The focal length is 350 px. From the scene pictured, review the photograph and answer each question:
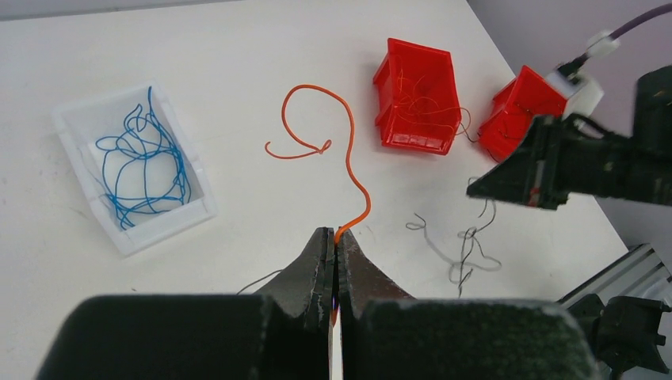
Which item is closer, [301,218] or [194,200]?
[194,200]

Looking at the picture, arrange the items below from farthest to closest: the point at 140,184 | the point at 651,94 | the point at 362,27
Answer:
the point at 362,27
the point at 140,184
the point at 651,94

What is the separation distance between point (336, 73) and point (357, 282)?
0.582 metres

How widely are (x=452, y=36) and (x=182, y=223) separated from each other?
0.662 m

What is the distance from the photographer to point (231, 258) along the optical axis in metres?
0.455

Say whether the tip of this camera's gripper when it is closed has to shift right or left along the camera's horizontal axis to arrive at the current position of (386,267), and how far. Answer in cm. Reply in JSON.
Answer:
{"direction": "right", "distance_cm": 6.9}

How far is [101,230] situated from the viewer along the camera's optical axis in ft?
1.393

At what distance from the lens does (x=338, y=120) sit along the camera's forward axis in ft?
1.907

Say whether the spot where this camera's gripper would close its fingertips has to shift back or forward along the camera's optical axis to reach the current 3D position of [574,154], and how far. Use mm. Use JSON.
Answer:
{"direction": "forward", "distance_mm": 185}

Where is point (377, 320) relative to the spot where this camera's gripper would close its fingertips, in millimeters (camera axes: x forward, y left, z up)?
(-116, -5, 6)

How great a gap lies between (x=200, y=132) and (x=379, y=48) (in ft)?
1.238

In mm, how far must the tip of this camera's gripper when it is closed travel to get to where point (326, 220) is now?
363

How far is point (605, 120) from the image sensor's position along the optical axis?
66.8cm

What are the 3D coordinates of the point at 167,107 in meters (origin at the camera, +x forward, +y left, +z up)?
(0.423, 0.215, 0.106)

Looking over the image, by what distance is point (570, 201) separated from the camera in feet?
2.170

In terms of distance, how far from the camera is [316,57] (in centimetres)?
61.8

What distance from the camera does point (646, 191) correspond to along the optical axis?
0.295 metres

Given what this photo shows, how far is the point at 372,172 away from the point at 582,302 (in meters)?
0.424

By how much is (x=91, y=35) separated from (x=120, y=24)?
0.148 feet

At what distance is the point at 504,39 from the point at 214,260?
79.2 centimetres

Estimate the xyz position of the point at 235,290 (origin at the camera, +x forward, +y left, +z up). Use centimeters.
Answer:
(44.3, 13.6, -12.7)

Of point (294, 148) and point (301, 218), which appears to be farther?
point (294, 148)

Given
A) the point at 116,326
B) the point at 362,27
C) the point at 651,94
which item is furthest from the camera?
the point at 362,27

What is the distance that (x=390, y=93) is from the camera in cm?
55.2

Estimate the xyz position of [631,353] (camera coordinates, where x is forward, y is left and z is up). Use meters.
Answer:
(0.429, -0.367, -0.203)

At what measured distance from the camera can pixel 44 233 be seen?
0.407 m

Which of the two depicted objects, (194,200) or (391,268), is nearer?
(194,200)
